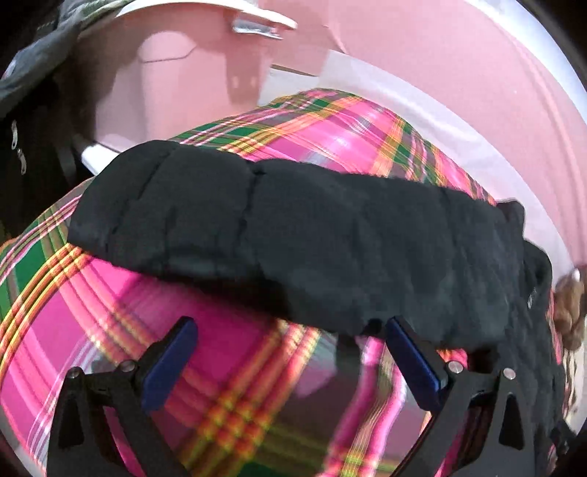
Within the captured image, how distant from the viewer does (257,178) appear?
0.14m

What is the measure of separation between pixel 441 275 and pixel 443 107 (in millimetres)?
708

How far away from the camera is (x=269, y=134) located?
0.834 ft

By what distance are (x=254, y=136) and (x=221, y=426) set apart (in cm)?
27.5

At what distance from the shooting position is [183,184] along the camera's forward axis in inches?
4.62

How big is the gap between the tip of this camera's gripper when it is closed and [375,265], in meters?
0.06

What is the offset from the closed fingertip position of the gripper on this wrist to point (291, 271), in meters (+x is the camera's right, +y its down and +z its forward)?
(0.001, -0.024, -0.014)

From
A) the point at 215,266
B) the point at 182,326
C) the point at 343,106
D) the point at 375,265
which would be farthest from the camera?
the point at 343,106

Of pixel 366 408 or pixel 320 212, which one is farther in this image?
pixel 320 212

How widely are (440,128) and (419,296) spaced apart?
2.378 feet

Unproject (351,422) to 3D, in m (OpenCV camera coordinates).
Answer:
(0.033, 0.092, 0.093)

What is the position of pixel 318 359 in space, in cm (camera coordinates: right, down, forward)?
(1.5, 5.8, 11.1)

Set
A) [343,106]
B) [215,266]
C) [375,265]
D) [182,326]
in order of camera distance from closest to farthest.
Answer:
[182,326], [215,266], [375,265], [343,106]

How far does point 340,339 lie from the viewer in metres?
0.12

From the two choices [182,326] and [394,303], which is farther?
[394,303]

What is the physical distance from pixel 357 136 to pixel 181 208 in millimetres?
346

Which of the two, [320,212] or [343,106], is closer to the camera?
[320,212]

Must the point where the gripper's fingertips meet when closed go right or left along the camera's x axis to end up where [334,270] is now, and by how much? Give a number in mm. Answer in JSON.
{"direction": "right", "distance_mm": 24}

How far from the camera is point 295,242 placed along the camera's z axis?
12.3 cm

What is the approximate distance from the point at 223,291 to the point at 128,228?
0.06 metres

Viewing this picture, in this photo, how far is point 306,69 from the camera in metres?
0.64

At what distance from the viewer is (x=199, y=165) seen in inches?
5.00

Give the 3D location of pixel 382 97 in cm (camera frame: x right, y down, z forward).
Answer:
(31.0, -51.8, 58.3)

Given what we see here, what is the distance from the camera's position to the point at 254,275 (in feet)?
0.37

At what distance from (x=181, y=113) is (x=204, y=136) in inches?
5.63

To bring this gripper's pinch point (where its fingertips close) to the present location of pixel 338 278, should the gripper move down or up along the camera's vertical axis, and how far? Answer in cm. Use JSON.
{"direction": "up", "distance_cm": 2.0}

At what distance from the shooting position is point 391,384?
0.373ft
